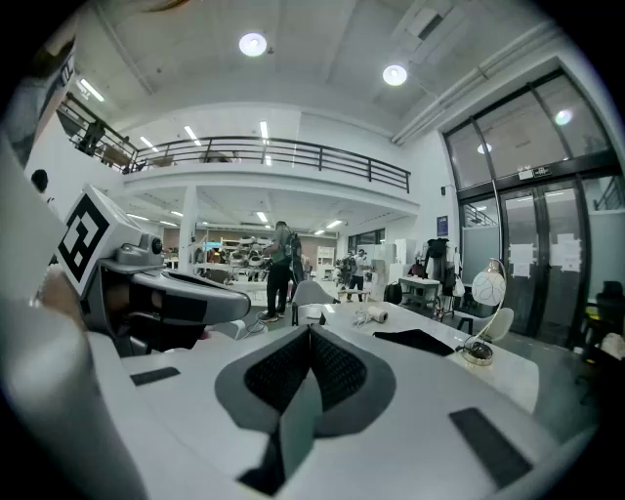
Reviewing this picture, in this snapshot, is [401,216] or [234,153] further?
[401,216]

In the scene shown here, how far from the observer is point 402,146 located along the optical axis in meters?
3.595

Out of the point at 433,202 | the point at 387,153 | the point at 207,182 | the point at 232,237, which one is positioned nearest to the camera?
the point at 207,182

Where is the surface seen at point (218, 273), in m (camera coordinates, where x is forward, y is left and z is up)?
(2.498, 1.756, -0.377)

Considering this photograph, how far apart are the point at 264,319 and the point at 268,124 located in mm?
4521

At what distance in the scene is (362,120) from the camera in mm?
3101

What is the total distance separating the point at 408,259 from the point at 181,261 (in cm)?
511.6

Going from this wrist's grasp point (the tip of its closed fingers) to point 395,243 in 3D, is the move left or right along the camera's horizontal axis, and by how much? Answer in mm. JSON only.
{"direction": "right", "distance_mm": 2324}

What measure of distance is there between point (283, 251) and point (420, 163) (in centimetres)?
422.9

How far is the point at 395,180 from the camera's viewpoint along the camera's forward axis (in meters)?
3.412

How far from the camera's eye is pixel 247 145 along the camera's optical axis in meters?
2.731

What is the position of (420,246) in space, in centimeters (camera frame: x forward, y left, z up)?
(322.6, -274.1, 18.5)

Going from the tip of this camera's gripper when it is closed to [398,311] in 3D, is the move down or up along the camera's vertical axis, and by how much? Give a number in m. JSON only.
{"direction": "down", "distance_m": 0.371}

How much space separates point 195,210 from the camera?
100.77 inches

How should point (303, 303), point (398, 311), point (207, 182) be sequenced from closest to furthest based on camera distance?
point (398, 311)
point (303, 303)
point (207, 182)

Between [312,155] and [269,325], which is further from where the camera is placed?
[312,155]

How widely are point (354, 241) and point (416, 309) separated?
3.359m

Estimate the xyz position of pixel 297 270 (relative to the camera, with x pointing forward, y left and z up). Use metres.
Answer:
(2.128, 0.207, -0.249)

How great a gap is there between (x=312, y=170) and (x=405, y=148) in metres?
3.318

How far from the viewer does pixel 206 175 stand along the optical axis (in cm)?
244.4

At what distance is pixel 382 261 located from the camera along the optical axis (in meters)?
4.089

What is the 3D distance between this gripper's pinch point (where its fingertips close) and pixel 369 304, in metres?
1.194

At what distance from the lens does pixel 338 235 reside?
547.4cm

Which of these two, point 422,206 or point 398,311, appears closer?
point 398,311

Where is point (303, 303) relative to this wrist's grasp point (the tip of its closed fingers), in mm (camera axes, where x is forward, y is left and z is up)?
(1408, 82, -469)

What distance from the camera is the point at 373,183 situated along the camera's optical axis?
3.033m

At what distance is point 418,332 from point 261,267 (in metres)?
2.751
